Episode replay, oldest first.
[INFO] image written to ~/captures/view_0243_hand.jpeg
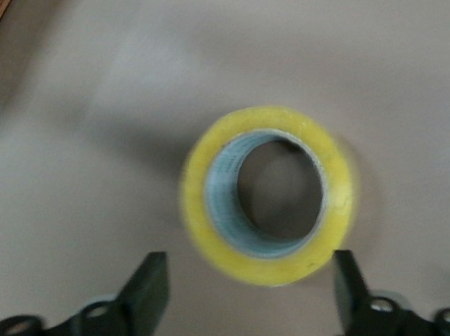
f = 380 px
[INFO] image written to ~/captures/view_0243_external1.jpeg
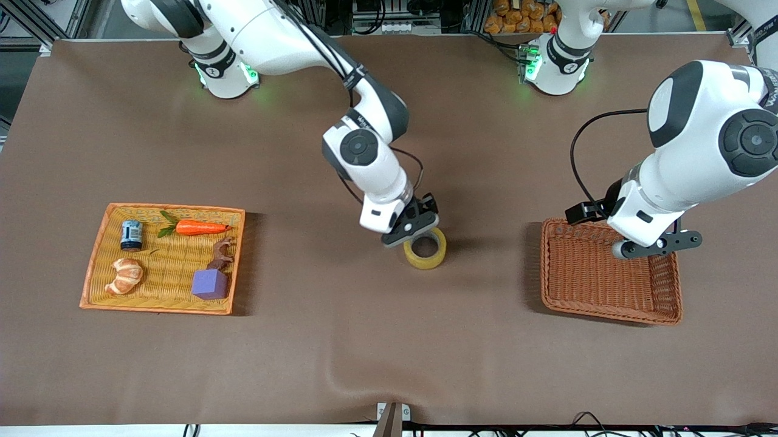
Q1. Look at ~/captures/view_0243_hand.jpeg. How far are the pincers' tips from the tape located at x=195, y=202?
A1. about 7.8 cm

